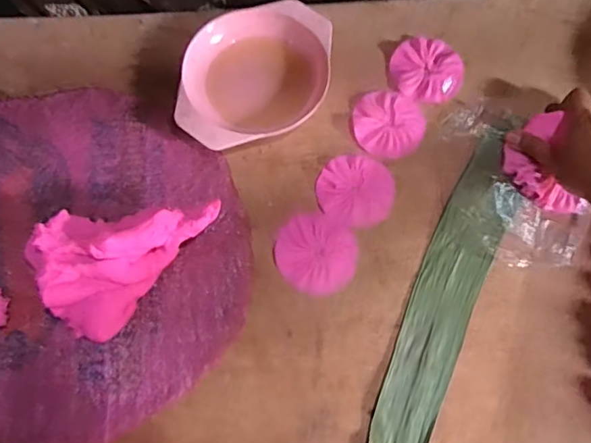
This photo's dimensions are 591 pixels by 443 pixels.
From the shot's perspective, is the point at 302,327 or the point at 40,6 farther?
the point at 40,6

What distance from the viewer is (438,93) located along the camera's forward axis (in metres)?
0.56

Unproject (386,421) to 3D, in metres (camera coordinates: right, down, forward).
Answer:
(0.077, 0.168, 0.464)

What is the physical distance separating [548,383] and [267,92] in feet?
1.25

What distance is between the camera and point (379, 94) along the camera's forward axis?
560mm

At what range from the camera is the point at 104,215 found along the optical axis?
1.658ft

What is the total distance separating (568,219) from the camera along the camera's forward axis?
0.53 m

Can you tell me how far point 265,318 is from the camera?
0.48 m

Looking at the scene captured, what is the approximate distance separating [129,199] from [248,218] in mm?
118

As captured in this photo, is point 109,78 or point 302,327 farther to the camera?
point 109,78

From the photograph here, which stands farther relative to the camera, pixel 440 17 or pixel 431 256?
pixel 440 17

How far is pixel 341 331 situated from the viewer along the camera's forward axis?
48.4cm

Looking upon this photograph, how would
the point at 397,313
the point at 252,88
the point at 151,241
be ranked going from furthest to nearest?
1. the point at 252,88
2. the point at 397,313
3. the point at 151,241

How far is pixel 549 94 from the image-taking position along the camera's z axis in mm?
572

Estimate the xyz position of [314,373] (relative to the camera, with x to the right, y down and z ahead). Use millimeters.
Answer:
(16, 132, 472)

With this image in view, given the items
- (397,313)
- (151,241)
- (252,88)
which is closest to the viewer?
(151,241)

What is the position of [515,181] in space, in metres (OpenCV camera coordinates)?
(0.217, -0.040, 0.530)

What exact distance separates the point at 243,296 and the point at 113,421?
14.7 cm

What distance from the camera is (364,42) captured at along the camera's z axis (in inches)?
22.68

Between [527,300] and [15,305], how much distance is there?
18.31 inches

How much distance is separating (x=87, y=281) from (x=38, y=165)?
0.16 m

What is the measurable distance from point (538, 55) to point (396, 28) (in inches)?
6.37

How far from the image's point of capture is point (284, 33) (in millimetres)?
544
